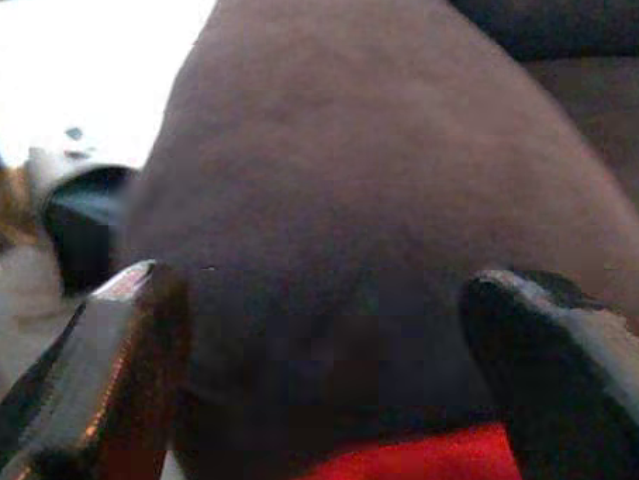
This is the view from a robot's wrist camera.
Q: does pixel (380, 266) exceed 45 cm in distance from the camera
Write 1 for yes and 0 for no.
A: 0
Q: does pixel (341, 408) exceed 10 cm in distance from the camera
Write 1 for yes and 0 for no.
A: 1
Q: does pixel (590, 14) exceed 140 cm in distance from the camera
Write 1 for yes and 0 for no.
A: 0
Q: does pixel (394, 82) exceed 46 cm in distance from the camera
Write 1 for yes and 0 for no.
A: 0
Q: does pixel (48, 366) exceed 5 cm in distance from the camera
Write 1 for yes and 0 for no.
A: 1
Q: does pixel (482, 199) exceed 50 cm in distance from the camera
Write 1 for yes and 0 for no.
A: 0
